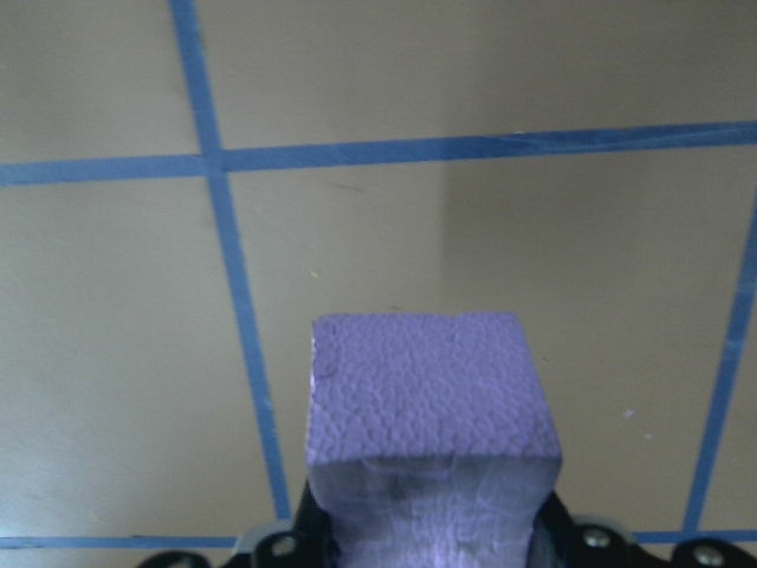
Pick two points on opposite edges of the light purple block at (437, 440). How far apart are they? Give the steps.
True size ≈ 5.2 cm
Edge pixels: (308, 440), (557, 440)
Apparent size = 557 − 308 = 249 px
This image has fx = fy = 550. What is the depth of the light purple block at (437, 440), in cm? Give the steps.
Depth = focal length × true size ÷ apparent size = 550 × 5.2 ÷ 249 = 11.5 cm
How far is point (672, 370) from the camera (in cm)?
27.3
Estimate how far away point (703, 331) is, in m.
0.26
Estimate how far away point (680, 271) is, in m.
0.25
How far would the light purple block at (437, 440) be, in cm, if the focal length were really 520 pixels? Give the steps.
Depth = focal length × true size ÷ apparent size = 520 × 5.2 ÷ 249 = 10.9 cm
